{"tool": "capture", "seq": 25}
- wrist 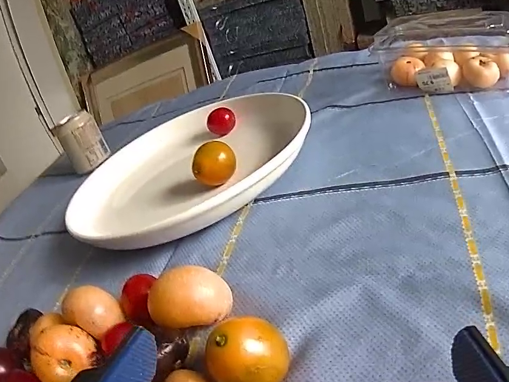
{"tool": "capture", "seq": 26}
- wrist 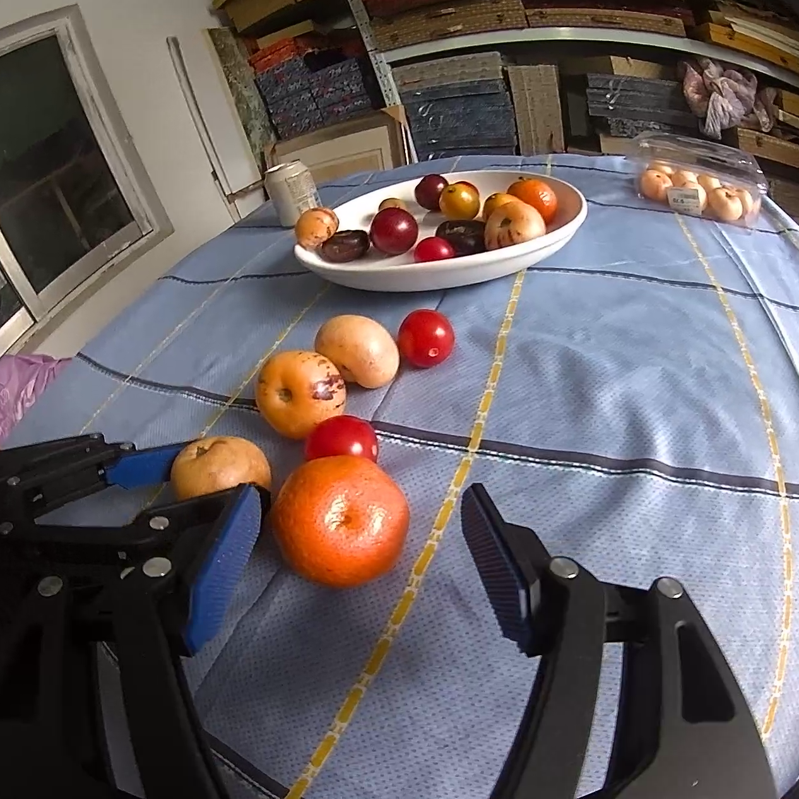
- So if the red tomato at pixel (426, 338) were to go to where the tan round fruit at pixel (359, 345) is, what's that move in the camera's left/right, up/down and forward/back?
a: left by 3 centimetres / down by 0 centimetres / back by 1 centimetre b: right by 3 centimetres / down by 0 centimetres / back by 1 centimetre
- a
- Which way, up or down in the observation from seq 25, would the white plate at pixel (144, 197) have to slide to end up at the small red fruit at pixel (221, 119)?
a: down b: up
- b
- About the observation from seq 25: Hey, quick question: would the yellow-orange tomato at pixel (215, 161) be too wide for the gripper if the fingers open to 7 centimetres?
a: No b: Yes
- a
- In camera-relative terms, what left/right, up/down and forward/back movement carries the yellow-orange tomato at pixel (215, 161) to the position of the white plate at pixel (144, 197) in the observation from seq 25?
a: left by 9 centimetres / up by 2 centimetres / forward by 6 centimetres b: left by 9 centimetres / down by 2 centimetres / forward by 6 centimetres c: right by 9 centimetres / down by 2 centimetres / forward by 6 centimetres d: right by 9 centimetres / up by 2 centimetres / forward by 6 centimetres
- b
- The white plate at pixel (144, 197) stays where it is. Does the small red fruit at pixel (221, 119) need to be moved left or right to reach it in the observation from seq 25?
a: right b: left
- b
